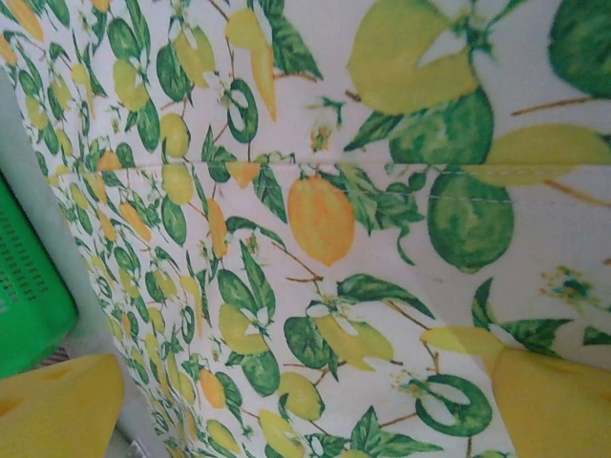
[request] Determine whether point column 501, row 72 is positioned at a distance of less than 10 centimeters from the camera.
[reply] yes
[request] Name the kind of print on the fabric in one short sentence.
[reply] It has a print of citrus fruits, leaves and small blossoms.
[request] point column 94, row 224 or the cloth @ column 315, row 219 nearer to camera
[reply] cloth @ column 315, row 219
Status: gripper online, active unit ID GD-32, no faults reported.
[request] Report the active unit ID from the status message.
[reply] The active unit ID is GD-32.
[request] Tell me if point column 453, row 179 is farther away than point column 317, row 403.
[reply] no
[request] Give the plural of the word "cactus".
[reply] Cacti or cactuses.
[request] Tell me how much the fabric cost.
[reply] Can't tell from the photo.
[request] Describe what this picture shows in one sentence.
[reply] A close view of white printed fabric with a stitched seam, with yellow gripper fingers at the lower edges and a bright green object at the left.
